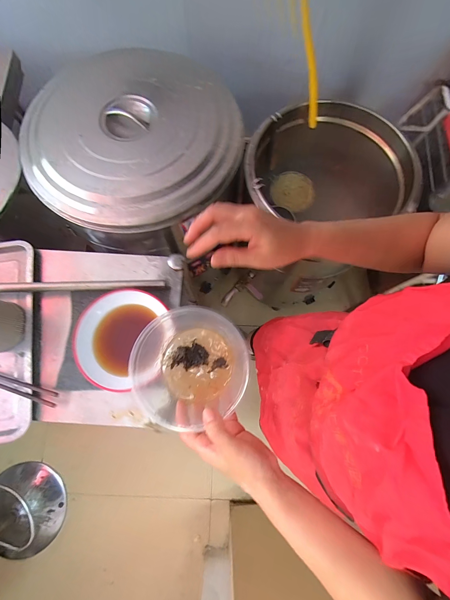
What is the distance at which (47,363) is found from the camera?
0.563 metres

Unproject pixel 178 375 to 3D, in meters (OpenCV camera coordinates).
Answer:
(-0.067, 0.110, 0.378)

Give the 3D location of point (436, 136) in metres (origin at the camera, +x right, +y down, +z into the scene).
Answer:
(0.686, -0.531, 0.848)

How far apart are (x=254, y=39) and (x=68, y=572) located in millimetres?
2129

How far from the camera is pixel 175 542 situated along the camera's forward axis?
1.199 metres

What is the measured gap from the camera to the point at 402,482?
0.206 metres

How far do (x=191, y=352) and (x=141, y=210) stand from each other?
35.3 cm

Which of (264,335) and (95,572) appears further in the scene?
(95,572)

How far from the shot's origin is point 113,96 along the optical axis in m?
0.643

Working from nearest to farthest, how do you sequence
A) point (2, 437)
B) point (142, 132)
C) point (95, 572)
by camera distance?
point (2, 437), point (142, 132), point (95, 572)

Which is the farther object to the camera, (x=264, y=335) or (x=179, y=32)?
(x=179, y=32)

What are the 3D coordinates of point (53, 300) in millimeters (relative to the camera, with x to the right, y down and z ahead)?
(-391, 0, 596)

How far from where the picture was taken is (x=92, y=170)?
1.878 feet

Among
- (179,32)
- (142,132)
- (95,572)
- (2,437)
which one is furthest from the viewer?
(95,572)

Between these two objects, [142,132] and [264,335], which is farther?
[264,335]

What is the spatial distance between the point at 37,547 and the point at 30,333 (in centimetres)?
128.4

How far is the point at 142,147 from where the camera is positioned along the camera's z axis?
0.585 meters

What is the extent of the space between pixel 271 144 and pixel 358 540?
87.8cm

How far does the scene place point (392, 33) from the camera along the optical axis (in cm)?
70.2

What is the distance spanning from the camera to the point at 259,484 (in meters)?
0.287

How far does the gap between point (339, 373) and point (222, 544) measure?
50.82 inches

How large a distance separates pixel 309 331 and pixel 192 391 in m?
0.293

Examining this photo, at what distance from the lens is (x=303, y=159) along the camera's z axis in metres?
0.850
